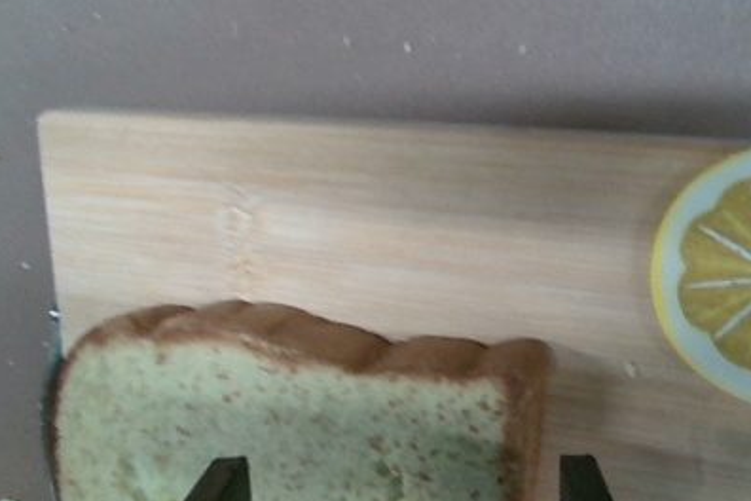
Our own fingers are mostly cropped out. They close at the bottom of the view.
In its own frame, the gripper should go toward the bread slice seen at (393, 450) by 4 millimeters to the left and 1 millimeter up.
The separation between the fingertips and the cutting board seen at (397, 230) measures 61 millimeters.
